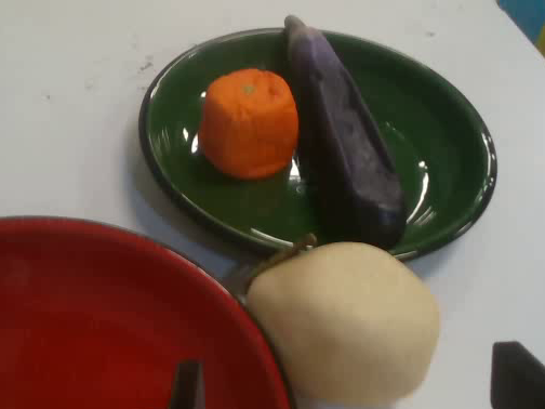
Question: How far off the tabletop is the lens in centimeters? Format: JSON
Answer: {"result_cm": 29.2}

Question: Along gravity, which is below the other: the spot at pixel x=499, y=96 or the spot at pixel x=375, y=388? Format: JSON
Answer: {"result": "spot at pixel x=499, y=96"}

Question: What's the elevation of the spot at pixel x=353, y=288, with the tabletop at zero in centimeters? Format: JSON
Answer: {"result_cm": 5.8}

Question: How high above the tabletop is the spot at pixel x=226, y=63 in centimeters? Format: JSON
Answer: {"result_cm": 1.9}

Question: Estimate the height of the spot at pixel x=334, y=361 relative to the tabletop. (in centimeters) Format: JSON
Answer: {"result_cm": 4.2}

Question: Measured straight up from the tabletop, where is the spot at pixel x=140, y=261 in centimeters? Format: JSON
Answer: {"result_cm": 3.2}

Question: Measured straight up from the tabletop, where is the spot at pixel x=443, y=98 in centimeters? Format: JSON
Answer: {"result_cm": 2.9}

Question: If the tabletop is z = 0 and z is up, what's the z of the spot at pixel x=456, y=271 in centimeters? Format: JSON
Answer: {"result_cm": 0.0}

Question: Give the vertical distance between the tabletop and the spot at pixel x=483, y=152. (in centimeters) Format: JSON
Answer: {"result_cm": 3.3}

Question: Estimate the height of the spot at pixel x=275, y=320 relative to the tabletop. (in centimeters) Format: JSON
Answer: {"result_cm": 4.1}

